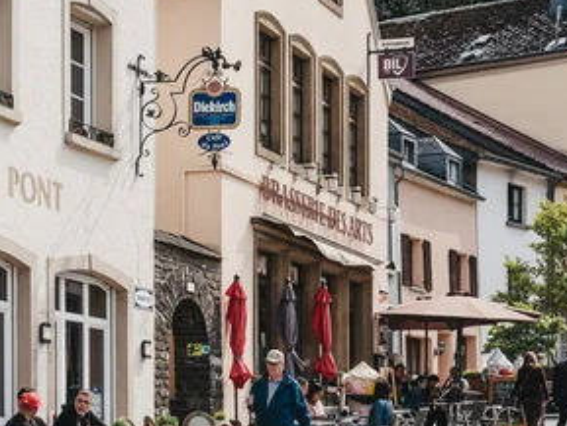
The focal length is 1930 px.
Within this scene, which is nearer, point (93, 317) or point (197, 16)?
point (93, 317)

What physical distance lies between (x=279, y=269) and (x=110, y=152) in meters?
8.41

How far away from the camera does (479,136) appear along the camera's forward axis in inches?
1968

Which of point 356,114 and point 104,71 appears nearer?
point 104,71

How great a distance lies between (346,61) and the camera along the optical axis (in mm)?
34318

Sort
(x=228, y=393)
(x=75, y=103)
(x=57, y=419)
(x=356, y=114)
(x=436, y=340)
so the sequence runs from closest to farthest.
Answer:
(x=57, y=419), (x=75, y=103), (x=228, y=393), (x=356, y=114), (x=436, y=340)

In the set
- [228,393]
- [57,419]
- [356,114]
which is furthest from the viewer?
[356,114]

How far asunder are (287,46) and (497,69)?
27266mm

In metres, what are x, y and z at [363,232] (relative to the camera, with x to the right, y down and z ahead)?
(1.48, 0.36, 35.39)

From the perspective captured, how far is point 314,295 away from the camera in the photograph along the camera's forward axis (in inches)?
1266

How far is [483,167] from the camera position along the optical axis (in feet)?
156

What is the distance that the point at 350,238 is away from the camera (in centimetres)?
3449

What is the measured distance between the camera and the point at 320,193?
1294 inches

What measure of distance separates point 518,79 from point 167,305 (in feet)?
109

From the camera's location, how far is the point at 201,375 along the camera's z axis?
27043 mm

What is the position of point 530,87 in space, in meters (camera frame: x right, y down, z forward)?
(7.30, -3.71, 56.94)

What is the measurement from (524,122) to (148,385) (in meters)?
34.8

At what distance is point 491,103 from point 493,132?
4.48m

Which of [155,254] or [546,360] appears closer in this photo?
[155,254]

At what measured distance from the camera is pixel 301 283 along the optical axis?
32042mm

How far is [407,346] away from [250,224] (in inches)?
541

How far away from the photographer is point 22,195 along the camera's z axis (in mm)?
20182

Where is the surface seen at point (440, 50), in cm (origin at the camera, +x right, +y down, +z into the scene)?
(486, -505, 5985)
